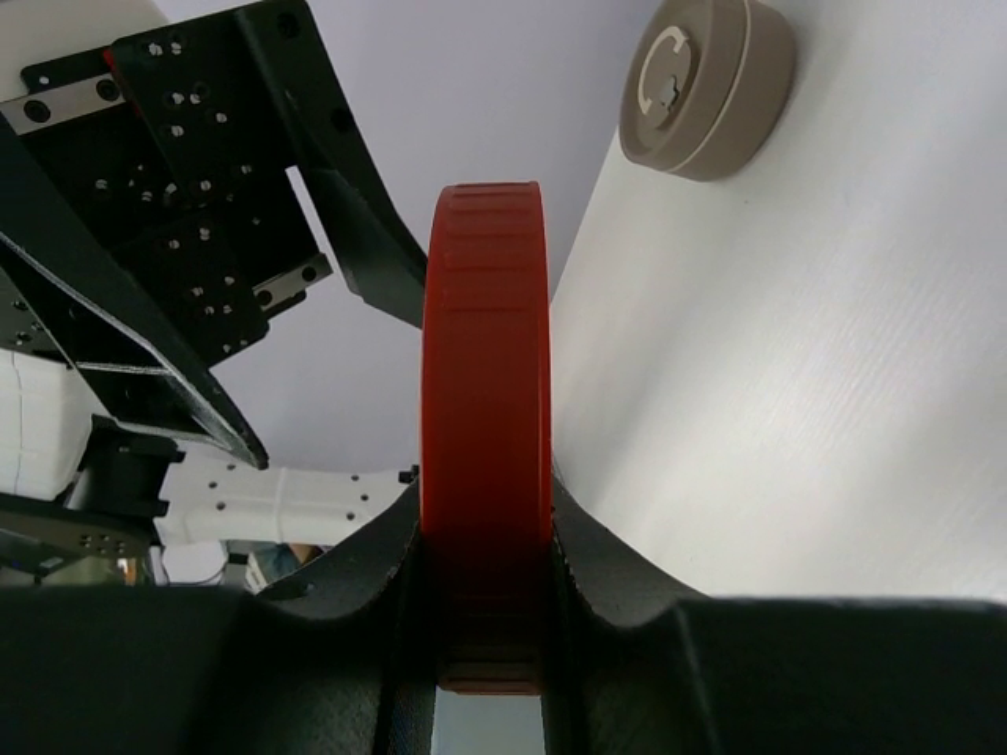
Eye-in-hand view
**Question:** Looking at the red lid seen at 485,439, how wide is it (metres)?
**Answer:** 0.020 m

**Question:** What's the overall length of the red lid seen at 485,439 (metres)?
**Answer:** 0.094 m

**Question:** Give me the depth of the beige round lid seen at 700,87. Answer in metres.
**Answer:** 0.368 m

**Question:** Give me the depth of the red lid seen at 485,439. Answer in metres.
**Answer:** 0.097 m

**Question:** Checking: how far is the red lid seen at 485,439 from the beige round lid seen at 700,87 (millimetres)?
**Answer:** 351 mm

